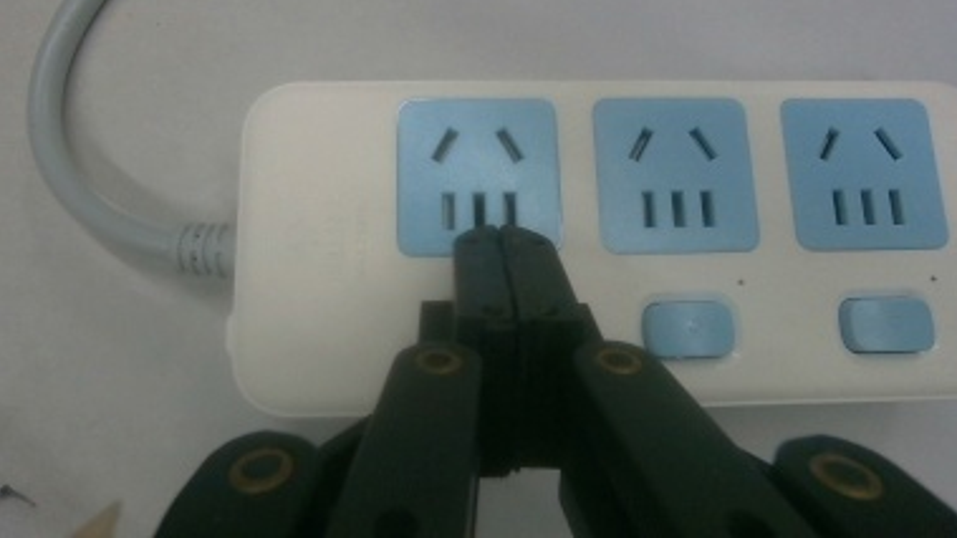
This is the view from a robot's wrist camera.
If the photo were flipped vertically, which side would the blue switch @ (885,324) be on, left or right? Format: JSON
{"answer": "right"}
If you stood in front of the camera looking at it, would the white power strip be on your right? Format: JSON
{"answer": "no"}
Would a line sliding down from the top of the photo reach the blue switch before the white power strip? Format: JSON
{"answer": "no"}
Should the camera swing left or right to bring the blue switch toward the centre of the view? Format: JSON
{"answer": "right"}
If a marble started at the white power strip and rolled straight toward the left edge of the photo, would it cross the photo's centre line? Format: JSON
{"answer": "yes"}
